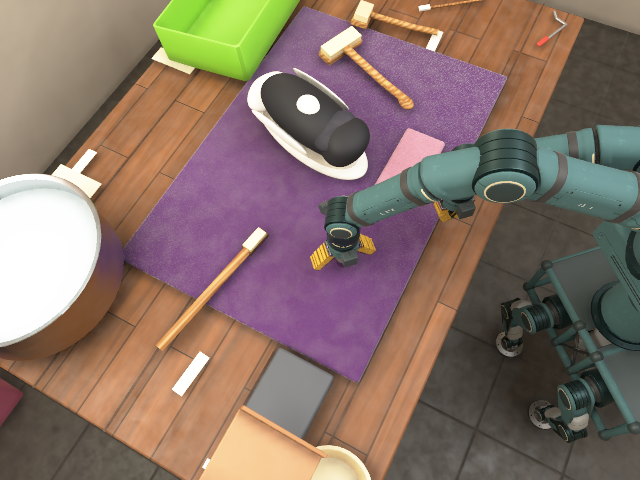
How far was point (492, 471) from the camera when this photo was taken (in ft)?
5.75

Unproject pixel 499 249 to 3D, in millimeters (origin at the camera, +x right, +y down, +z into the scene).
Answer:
(708, 37, 2095)

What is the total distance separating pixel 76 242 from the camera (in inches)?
47.43

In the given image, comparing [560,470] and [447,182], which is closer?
[447,182]

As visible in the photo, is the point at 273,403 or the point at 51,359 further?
the point at 51,359

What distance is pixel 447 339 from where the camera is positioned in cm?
194.9

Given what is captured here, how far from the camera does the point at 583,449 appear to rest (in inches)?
69.74

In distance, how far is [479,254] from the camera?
1289 mm

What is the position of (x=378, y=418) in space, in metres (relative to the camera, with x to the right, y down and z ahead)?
(0.125, 0.381, 1.134)

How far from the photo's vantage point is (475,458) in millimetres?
1772

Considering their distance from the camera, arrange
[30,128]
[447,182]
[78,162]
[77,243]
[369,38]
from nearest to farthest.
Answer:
1. [447,182]
2. [77,243]
3. [78,162]
4. [369,38]
5. [30,128]

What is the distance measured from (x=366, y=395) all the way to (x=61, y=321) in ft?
2.17

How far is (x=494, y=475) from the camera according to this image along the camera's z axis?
1748 mm

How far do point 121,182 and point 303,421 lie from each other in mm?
791

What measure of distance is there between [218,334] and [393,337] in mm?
402

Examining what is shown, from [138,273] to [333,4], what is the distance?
102.8 centimetres

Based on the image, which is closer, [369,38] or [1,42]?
[369,38]

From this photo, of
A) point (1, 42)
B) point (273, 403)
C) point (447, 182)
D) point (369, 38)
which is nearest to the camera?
point (447, 182)

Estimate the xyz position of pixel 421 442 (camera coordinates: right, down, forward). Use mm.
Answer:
(344, 686, 1800)

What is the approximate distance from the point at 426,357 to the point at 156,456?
2.024 feet

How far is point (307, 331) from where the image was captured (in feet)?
3.94

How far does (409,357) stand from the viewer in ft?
3.90

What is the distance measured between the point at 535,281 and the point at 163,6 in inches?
83.93
